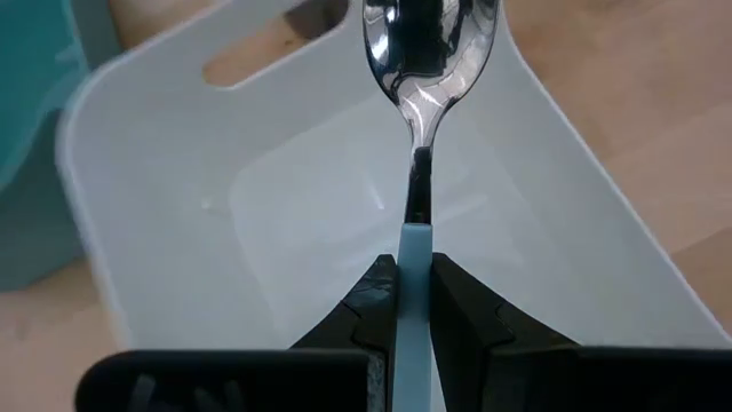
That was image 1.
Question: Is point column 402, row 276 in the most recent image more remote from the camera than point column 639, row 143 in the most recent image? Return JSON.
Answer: {"value": false}

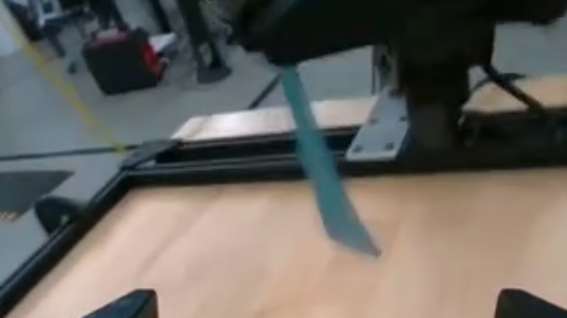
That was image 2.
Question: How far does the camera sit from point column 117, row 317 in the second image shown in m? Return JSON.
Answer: {"value_m": 0.088}

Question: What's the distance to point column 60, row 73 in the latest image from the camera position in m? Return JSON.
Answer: {"value_m": 5.277}

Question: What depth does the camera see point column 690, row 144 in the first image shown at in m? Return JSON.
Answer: {"value_m": 0.159}

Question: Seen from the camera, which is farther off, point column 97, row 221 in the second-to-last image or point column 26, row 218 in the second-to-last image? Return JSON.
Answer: {"value": "point column 26, row 218 in the second-to-last image"}

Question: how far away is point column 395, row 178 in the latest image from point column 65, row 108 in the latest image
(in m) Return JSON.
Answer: {"value_m": 4.306}

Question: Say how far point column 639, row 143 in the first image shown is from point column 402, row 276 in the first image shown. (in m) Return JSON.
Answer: {"value_m": 0.138}

